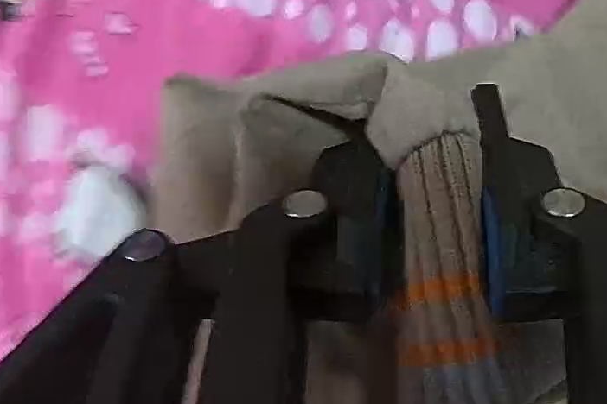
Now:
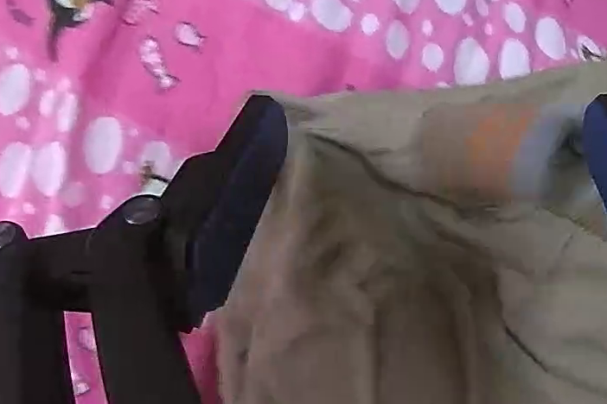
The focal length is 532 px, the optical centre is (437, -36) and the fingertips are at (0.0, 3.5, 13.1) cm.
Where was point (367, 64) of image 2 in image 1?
[290, 47]
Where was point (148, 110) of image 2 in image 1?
[82, 97]
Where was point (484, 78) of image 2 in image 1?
[411, 58]
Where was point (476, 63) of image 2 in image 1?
[402, 44]
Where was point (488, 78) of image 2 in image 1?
[415, 58]
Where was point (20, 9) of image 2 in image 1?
out of view
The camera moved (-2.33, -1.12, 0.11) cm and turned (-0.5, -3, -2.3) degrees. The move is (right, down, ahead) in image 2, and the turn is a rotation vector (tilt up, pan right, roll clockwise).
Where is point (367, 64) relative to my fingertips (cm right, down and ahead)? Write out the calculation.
Same point in image 1: (290, 47)
Lens distortion: too large to triangulate
Depth by eye ≈ 23.1 cm
Right of the camera = (x − centre x) × depth ÷ focal length = (367 − 437) × 23.1 ÷ 532 = -3.0 cm
Down from the camera = (y − centre y) × depth ÷ focal length = (64 − (-36)) × 23.1 ÷ 532 = 4.3 cm
From the fingertips = (right, down, depth) − fingertips = (-3.0, 4.3, 23.1) − (0.0, 3.5, 13.1) = (-3.0, 0.8, 10.0) cm
Between the fingers? no
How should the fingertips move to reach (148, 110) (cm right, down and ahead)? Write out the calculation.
Same point in image 1: (82, 97)
Lens distortion: too large to triangulate
Depth by eye ≈ 19.2 cm
Right of the camera ≈ -12.0 cm
Down from the camera ≈ 6.1 cm
From the fingertips = (right, down, depth) − fingertips = (-12.0, 6.1, 19.2) − (0.0, 3.5, 13.1) = (-12.0, 2.6, 6.1) cm
Between the fingers? no
